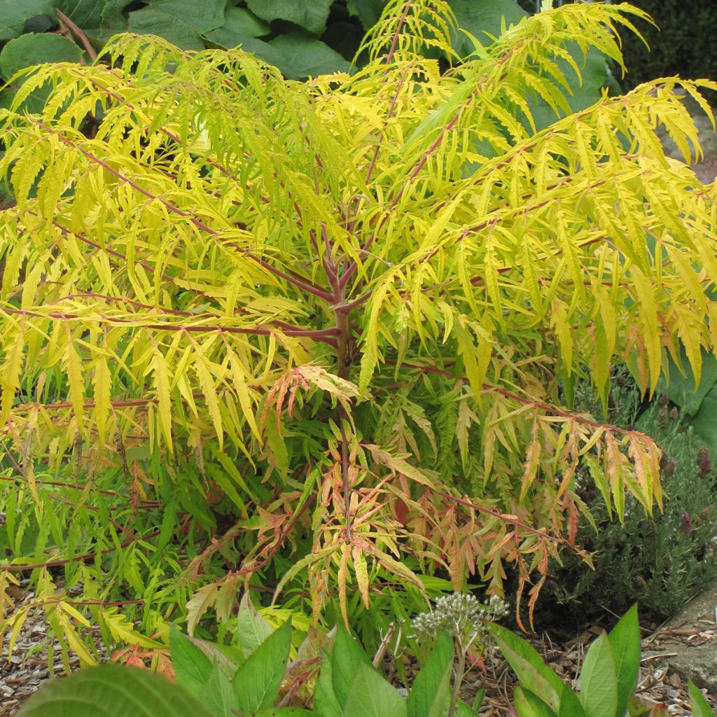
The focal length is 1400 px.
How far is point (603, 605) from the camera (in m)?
1.629
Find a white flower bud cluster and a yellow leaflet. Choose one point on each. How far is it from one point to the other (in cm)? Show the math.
White flower bud cluster: pixel (458, 618), depth: about 107.1 cm
Yellow leaflet: pixel (648, 325), depth: about 112.3 cm
Gap across the image: about 27.4 cm
Depth gap = 112.3 - 107.1 = 5.2 cm
Straight-line distance = sqrt(gap across the image^2 + depth gap^2) = sqrt(27.4^2 + 5.2^2) = 27.9 cm
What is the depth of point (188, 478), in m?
1.341
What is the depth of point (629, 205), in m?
1.097
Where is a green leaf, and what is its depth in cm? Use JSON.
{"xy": [529, 666], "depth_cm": 93.5}
